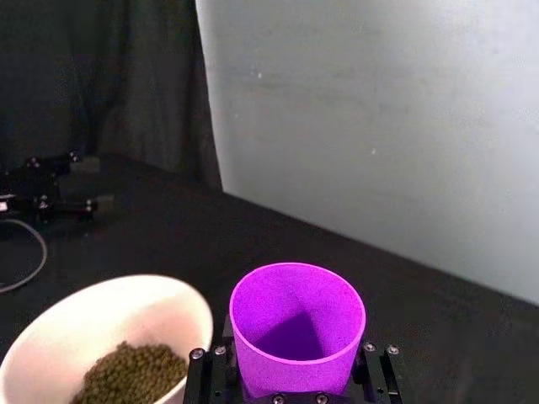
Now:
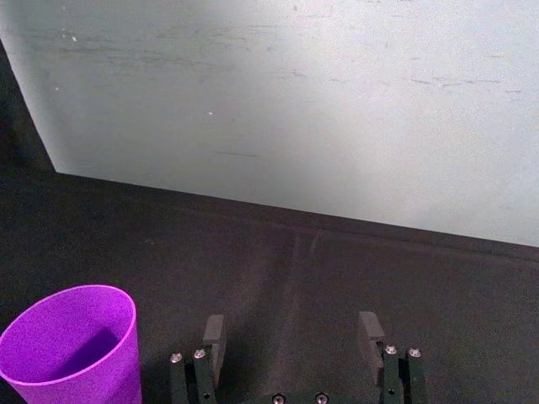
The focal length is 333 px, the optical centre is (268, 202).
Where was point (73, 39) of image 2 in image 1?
[259, 75]
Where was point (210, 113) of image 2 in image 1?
[374, 152]
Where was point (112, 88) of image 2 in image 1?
[283, 119]
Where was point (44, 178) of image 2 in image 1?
[225, 199]
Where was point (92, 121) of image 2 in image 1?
[259, 146]
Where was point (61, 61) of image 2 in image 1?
[245, 93]
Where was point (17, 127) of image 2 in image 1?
[202, 146]
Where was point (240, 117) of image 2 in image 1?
[406, 159]
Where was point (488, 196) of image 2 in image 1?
out of view
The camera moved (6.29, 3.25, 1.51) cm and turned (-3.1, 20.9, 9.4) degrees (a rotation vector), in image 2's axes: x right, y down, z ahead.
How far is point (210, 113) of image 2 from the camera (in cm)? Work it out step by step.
In image 1: (374, 152)
Lens distortion: small
Corrected for the turn = (374, 152) rotated by (3.1, -20.9, -9.4) degrees = (239, 129)
Parallax in x = 239 - 210 = 29 px
Pixels from centre = 239 - 268 = -29 px
Depth = (focal length · move right - pixels from centre · move ahead) / parallax = (333 · 6.29 - (-29) · 1.51) / 29 = (2094.57 - (-43.79)) / 29 = 2138.36 / 29 = 73.7 cm
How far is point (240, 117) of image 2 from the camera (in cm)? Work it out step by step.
In image 1: (406, 159)
Lens distortion: small
Corrected for the turn = (406, 159) rotated by (3.1, -20.9, -9.4) degrees = (269, 133)
Parallax in x = 269 - 240 = 29 px
Pixels from centre = 269 - 268 = 1 px
Depth = (focal length · move right - pixels from centre · move ahead) / parallax = (333 · 6.29 - 1 · 1.51) / 29 = (2094.57 - 1.51) / 29 = 2093.06 / 29 = 72.2 cm
